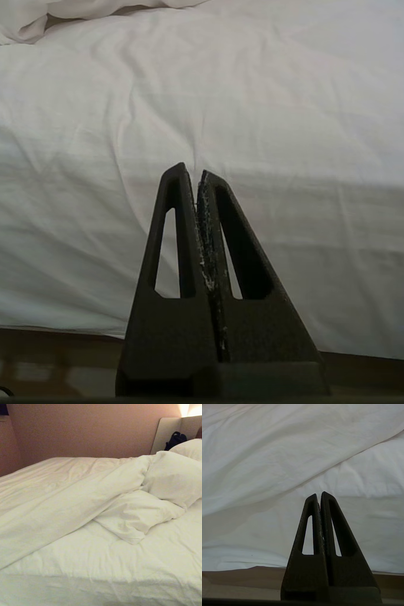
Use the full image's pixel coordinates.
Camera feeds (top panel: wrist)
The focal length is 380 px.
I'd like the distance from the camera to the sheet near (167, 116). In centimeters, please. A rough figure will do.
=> 32 centimeters
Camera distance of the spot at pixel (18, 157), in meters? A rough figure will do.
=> 0.30 meters
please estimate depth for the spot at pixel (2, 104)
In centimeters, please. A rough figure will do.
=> 31 centimeters
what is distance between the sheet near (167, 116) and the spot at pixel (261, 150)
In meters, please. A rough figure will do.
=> 0.08 meters
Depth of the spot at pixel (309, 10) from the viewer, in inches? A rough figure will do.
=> 19 inches
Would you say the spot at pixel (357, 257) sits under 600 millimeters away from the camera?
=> yes
